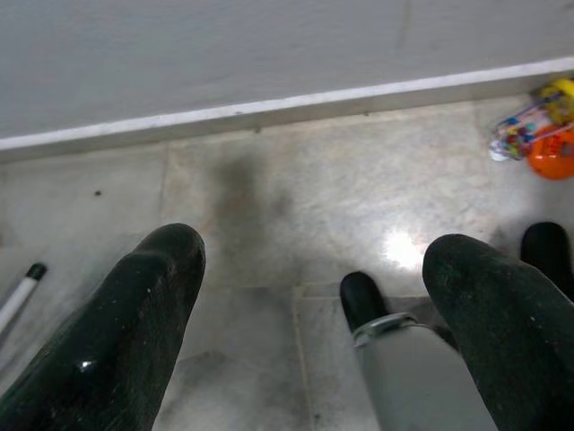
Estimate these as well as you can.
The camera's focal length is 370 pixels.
From the camera's point of view, is point (294, 324) more than 50cm away? Write 1 for yes and 0 for no. -> 1
Find the distance between point (352, 271) and the camera. Tell me briefly. -> 65.0cm.
Tell me how far into the scene point (133, 353) sits, measured from the camera. Answer in a sentence. -> The camera is 6.1cm from point (133, 353).
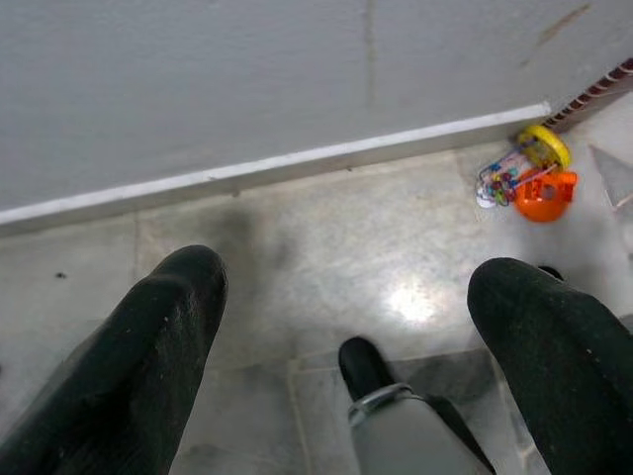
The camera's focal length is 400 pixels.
From the camera's point of view, is point (374, 345) more than 30cm away? Write 1 for yes and 0 for no. -> 1
Find the distance between point (230, 114) and the camera. Tell me briefly. -> 44.7cm.
Tell me how far into the scene point (590, 310) sits, measured from the camera. Answer in a sentence. -> The camera is 7.0cm from point (590, 310).
